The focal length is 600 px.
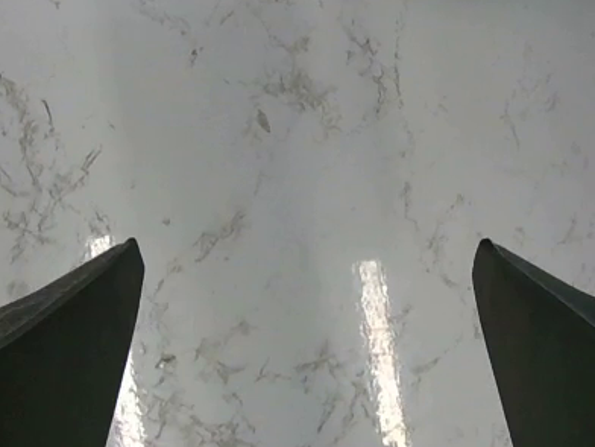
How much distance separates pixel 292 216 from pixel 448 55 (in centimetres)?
13.0

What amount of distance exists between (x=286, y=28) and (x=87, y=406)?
26.6 cm

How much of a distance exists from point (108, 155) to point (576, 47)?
0.915ft

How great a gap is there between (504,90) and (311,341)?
0.602ft

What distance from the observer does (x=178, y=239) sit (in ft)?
1.144

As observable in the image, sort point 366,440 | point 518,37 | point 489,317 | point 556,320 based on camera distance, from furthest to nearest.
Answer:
point 366,440
point 518,37
point 489,317
point 556,320

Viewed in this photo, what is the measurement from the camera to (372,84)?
337 millimetres

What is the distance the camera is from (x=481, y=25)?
0.332m

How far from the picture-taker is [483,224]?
0.342 meters

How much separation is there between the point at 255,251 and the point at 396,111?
0.377ft

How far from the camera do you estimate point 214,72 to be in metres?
0.340

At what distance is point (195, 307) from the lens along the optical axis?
1.154 ft

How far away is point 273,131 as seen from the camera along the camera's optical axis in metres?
0.342

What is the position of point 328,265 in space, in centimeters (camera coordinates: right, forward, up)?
(1.8, 34.7, -2.4)

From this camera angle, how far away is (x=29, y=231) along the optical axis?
0.351 metres

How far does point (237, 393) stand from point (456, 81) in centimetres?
22.1

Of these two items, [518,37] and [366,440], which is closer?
[518,37]

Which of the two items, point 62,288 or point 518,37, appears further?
point 518,37

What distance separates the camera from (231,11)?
336mm

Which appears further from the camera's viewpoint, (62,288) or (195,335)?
(195,335)

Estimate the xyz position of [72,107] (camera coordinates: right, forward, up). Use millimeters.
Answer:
(-131, 344, 68)

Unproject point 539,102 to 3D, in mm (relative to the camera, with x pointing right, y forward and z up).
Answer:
(141, 335, 70)

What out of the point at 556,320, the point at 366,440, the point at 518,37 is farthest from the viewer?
the point at 366,440
